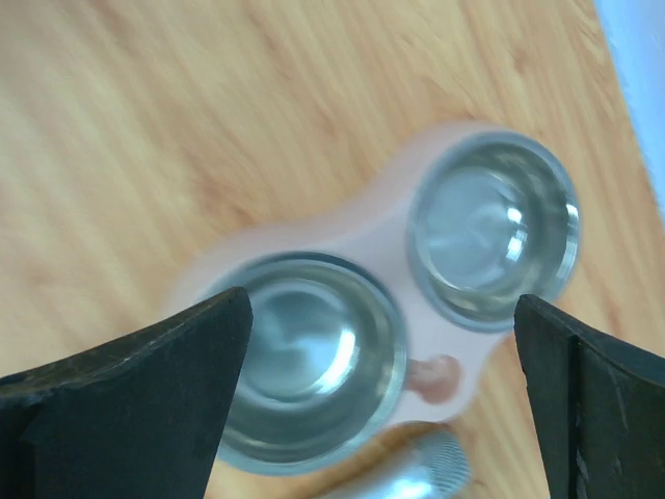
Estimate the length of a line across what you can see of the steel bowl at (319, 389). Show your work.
Physical size ≈ 13.3 cm
Edge pixels: (307, 252), (315, 469)
Size in pixels = √((315 − 307)² + (469 − 252)²) = 217 px
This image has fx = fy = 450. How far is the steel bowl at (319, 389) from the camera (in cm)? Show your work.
Distance = focal length × physical size / size in pixels = 450 × 13.3 / 217 = 27.6 cm
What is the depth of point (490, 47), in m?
0.34
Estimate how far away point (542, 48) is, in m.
0.35
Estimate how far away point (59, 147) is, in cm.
24.7
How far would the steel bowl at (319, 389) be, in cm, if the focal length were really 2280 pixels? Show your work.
Distance = focal length × physical size / size in pixels = 2280 × 13.3 / 217 = 139.7 cm
